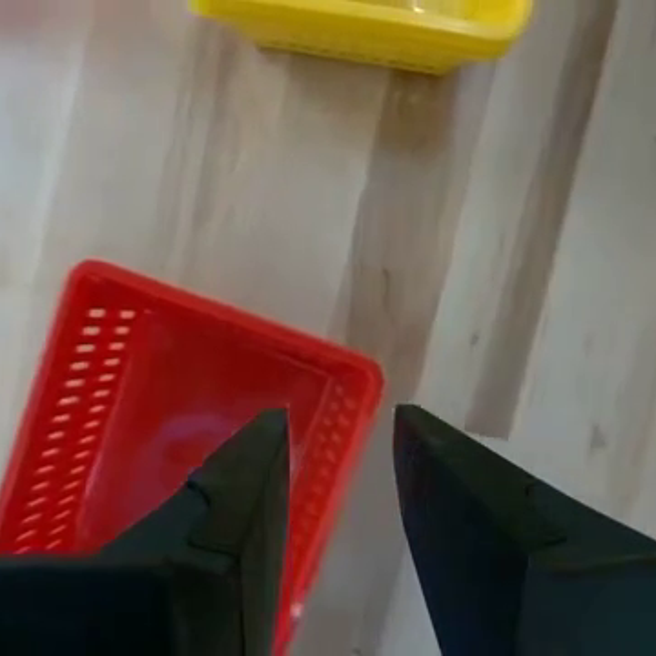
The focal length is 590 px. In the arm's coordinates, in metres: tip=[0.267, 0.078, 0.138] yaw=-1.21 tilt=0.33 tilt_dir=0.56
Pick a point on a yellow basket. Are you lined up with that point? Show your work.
Yellow basket: pixel (418, 35)
Spot straight below the gripper: (342, 379)
Offset right in the image: about 0.026 m
Offset up in the image: about 0.119 m
Image right, in the arm's axes = (cos(yaw), sin(yaw)) = (cos(-1.21), sin(-1.21)) = (0.353, -0.936)
Image up, in the arm's axes = (-sin(yaw), cos(yaw)) = (0.936, 0.353)
Move = offset right * image right + offset up * image up = 0.026 * (0.353, -0.936) + 0.119 * (0.936, 0.353) = (0.121, 0.018) m
New position = tip + move = (0.267, 0.078) + (0.121, 0.018) = (0.388, 0.096) m
Length of the move = sqrt(0.121^2 + 0.018^2) = 0.122 m
Lined up (within 0.02 m)? 0.122 >= 0.02, so no
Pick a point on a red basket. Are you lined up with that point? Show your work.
Red basket: pixel (166, 367)
Spot straight below the gripper: (342, 379)
Offset right in the image: about -0.077 m
Offset up in the image: about 0.001 m
Image right, in the arm's axes = (cos(yaw), sin(yaw)) = (cos(-1.21), sin(-1.21)) = (0.353, -0.936)
Image up, in the arm's axes = (-sin(yaw), cos(yaw)) = (0.936, 0.353)
Move = offset right * image right + offset up * image up = -0.077 * (0.353, -0.936) + 0.001 * (0.936, 0.353) = (-0.026, 0.072) m
New position = tip + move = (0.267, 0.078) + (-0.026, 0.072) = (0.241, 0.150) m
Length of the move = sqrt((-0.026)^2 + 0.072^2) = 0.077 m
Lined up (within 0.02 m)? 0.077 >= 0.02, so no
